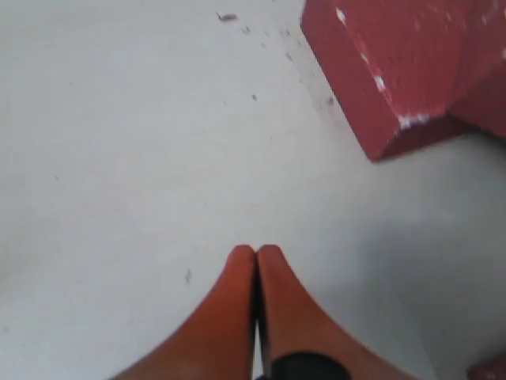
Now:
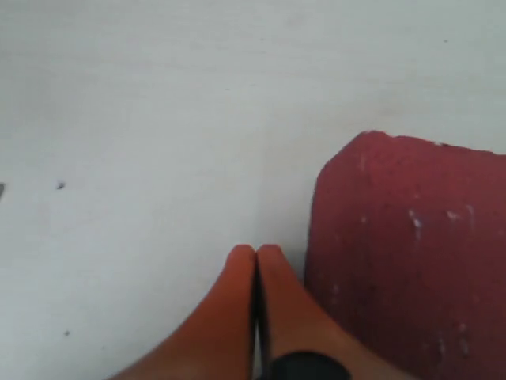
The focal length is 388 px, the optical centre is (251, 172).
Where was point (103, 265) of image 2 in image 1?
out of view
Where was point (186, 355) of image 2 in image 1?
on the gripper
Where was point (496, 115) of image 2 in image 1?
[112, 226]
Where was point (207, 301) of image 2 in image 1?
on the gripper
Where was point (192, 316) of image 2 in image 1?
on the gripper
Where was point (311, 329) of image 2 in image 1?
on the gripper
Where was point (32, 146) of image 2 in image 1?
out of view
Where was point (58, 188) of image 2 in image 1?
out of view
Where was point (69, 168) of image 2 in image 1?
out of view
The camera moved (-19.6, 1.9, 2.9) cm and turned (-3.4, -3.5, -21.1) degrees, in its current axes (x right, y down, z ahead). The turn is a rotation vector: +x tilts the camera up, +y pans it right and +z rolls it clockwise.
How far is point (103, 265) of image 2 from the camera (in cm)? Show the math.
Same point in image 1: out of view, so can't triangulate
Depth ~ 14.7 cm
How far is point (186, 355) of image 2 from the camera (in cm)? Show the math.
Same point in image 1: it moves with the camera, so can't triangulate
Depth ~ 6.5 cm
